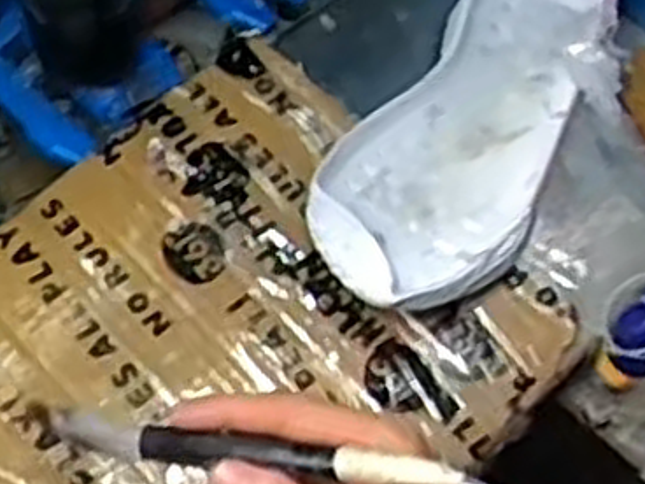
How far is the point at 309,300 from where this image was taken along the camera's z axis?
0.620 m

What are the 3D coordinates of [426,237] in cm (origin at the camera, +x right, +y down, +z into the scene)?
(5.1, -0.2, 62.5)

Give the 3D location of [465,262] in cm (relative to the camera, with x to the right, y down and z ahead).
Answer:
(6.7, 0.9, 60.7)

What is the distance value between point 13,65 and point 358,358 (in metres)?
0.272

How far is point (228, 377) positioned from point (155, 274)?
64 millimetres

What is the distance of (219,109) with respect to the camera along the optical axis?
656mm

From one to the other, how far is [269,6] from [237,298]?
0.220 metres

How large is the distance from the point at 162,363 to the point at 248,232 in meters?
0.082

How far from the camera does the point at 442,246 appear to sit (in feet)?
2.030

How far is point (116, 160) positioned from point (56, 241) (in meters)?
0.057

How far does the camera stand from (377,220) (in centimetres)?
61.3

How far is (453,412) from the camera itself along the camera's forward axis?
603 millimetres

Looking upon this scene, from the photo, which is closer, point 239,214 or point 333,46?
point 239,214

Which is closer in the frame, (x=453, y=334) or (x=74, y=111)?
(x=453, y=334)

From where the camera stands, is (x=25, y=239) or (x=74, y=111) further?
(x=74, y=111)

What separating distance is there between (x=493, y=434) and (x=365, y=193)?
0.427ft

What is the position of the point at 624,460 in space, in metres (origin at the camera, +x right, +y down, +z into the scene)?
(0.157, 0.114, 0.679)

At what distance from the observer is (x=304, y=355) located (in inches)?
23.84

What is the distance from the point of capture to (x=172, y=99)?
65.4 cm

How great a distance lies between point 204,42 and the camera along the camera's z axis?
809mm

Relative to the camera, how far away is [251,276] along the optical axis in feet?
2.035
